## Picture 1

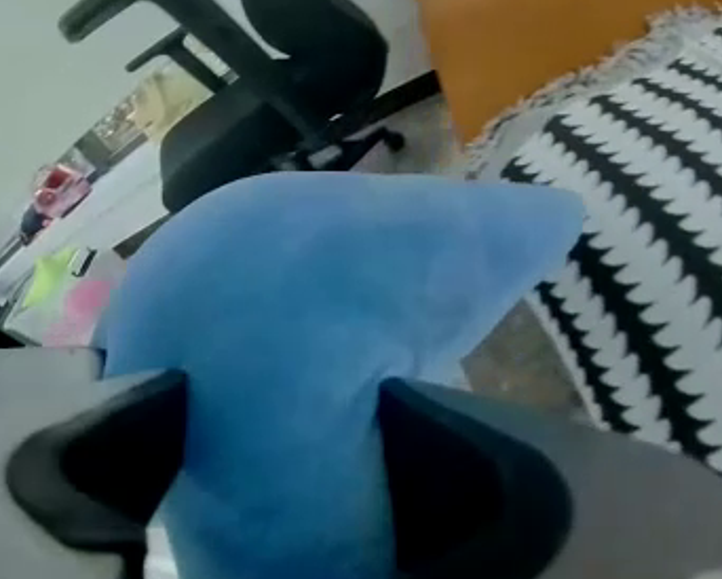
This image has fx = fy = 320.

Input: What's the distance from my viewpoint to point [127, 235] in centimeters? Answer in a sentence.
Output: Point [127, 235] sits 106.2 cm from the camera.
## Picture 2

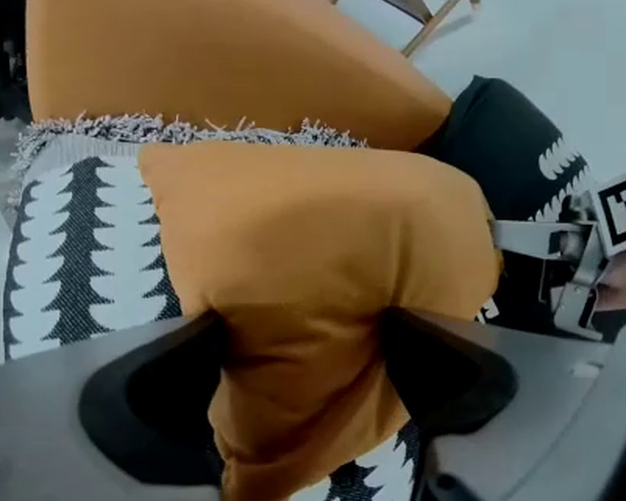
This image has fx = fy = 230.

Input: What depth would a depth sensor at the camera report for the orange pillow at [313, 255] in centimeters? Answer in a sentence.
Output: In this image, the depth of the orange pillow at [313, 255] is roughly 8.4 cm.
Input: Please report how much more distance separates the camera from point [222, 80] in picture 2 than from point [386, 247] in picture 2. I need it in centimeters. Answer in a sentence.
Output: Taking point [386, 247] in picture 2 as the reference, point [222, 80] in picture 2 is farther away by 5.8 cm.
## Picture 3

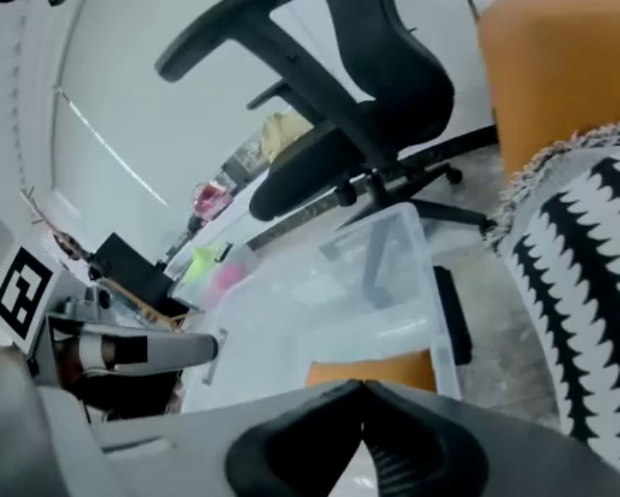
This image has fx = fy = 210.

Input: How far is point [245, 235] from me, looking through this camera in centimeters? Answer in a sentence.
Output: From the lens, point [245, 235] is about 157.2 cm away.
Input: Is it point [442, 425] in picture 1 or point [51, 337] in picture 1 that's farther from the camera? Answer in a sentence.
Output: Between point [442, 425] in picture 1 and point [51, 337] in picture 1, the object deeper in the scene is point [51, 337] in picture 1.
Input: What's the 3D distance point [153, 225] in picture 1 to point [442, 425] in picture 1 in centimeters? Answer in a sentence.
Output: The distance of point [153, 225] in picture 1 from point [442, 425] in picture 1 is about 132.2 cm.
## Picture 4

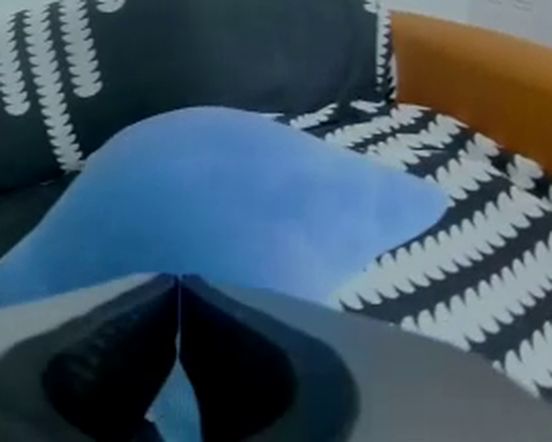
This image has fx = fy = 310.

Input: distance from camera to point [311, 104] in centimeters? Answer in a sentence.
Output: From the lens, point [311, 104] is about 51.8 cm away.
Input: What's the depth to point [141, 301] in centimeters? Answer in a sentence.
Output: In camera coordinates, point [141, 301] has a depth of 8.8 cm.
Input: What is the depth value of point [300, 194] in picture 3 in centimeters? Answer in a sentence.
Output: The distance between the lens and point [300, 194] in picture 3 is 44.7 cm.
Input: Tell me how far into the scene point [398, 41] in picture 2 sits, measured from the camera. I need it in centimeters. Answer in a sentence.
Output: The camera sees point [398, 41] in picture 2 at a depth of 44.3 cm.
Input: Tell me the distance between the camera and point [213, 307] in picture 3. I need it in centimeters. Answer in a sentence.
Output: Point [213, 307] in picture 3 appears at a camera distance of 151.0 cm.
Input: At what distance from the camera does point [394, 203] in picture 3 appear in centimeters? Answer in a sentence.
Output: The estimated depth of point [394, 203] in picture 3 from the camera is 67.8 cm.
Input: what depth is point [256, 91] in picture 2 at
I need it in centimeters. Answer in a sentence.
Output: The camera sees point [256, 91] in picture 2 at a depth of 17.4 cm.
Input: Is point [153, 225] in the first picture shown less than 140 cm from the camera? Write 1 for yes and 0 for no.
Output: 1
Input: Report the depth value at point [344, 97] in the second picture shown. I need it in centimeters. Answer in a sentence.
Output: Looking through the camera, point [344, 97] in the second picture shown is about 22.0 cm away.
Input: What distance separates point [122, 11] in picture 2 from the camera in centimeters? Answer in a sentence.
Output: The estimated depth of point [122, 11] in picture 2 from the camera is 7.4 cm.
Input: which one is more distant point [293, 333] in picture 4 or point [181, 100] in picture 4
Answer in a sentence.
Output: When point [293, 333] in picture 4 and point [181, 100] in picture 4 are compared by camera distance, the farther is point [181, 100] in picture 4.
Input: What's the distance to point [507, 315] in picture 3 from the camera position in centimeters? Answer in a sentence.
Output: Point [507, 315] in picture 3 lies at roughly 33.6 cm from the camera.
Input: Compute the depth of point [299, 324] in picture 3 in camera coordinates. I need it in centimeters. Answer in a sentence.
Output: In camera coordinates, point [299, 324] in picture 3 has a depth of 68.6 cm.
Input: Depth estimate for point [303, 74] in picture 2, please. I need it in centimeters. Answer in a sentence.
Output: The distance between the camera and point [303, 74] in picture 2 comes out to 17.6 cm.
